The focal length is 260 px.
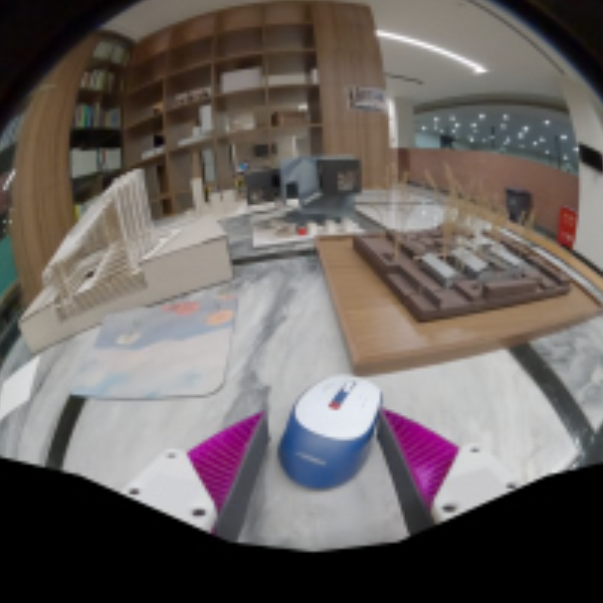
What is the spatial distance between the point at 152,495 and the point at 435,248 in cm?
50.8

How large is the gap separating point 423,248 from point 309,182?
13.97 inches

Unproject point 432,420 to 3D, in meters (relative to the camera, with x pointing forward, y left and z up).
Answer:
(0.194, -0.114, -0.104)

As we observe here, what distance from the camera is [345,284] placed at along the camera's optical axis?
406 millimetres

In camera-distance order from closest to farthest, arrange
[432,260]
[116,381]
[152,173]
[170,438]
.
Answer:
[170,438]
[116,381]
[432,260]
[152,173]

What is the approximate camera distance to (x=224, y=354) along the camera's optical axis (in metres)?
0.301

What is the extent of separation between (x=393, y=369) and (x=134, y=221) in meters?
0.482

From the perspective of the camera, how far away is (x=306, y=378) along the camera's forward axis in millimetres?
261

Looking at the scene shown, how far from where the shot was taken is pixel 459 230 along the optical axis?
45.3cm

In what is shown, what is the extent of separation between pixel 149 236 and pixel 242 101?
282.8cm

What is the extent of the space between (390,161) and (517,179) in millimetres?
2941

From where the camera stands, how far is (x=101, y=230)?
421 millimetres

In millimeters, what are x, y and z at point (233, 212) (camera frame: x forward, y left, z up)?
(1170, 322, 421)

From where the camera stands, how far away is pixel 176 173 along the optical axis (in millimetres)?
2326

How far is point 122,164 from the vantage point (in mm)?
1972

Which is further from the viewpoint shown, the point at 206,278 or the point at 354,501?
the point at 206,278

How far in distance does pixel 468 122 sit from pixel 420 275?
7.117 m

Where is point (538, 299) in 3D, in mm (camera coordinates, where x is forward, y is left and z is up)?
(315, -409, 9)

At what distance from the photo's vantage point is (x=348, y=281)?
412 mm

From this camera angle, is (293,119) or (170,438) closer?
(170,438)

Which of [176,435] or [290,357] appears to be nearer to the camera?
[176,435]

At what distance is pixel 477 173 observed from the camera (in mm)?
3879

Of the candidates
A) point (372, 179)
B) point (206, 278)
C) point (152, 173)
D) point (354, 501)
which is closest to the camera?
point (354, 501)
